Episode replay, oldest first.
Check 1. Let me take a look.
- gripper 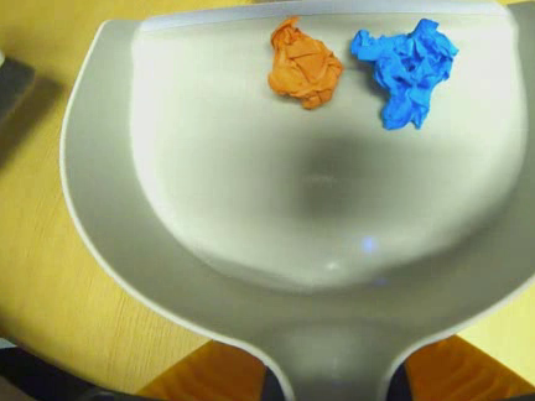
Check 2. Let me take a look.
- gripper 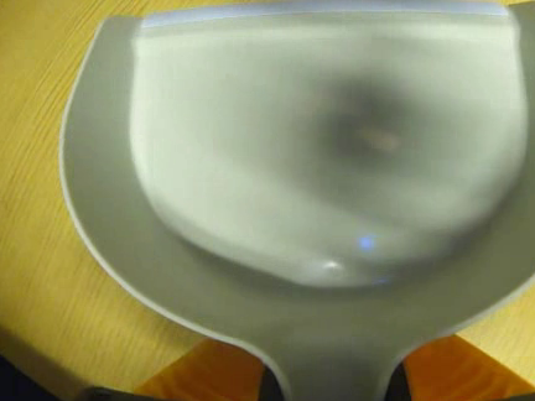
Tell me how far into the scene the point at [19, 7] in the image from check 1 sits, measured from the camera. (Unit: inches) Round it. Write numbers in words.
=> Eighteen inches
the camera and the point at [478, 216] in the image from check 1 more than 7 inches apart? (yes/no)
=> No
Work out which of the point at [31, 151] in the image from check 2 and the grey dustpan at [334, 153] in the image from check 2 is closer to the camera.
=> The grey dustpan at [334, 153] in the image from check 2
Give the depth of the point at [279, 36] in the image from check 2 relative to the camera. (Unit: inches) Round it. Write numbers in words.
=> Six inches
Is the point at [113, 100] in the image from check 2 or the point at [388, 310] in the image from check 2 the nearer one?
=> The point at [388, 310] in the image from check 2
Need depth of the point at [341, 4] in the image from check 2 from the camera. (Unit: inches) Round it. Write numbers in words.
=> Six inches
